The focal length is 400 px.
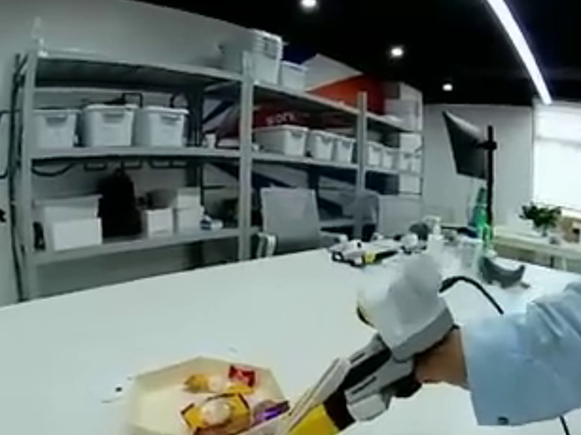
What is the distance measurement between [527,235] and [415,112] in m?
2.46

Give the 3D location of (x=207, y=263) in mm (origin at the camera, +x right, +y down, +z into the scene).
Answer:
(-672, 366, 3177)

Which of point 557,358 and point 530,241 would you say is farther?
point 530,241

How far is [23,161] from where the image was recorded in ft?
5.55

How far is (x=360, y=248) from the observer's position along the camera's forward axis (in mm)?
1596

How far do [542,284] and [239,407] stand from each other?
4.627ft

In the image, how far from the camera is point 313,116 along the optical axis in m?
4.32

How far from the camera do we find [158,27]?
2.94 meters

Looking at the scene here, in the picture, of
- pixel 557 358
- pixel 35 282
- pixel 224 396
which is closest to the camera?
pixel 557 358

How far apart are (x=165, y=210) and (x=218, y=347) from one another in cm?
211.6

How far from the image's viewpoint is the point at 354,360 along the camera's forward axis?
1.242 feet

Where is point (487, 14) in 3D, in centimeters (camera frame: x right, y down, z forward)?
(204.9, -224.6, 346.6)

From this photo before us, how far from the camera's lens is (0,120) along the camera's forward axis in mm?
2069

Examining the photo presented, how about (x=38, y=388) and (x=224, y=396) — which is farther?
(x=38, y=388)

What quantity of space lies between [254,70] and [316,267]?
2.04m

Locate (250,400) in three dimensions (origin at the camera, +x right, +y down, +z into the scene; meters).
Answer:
(-0.052, 0.241, 0.490)

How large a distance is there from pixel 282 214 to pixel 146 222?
1006 millimetres

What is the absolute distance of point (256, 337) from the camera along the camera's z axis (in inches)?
29.26

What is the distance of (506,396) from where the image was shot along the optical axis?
0.986 feet

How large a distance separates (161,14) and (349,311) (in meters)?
3.07

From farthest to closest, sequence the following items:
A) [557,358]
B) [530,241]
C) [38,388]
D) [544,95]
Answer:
1. [544,95]
2. [530,241]
3. [38,388]
4. [557,358]

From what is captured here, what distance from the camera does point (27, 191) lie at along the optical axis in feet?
5.71
